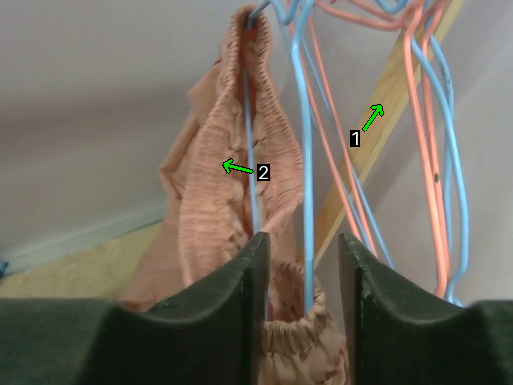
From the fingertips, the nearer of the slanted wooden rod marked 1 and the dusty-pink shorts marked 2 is the dusty-pink shorts.
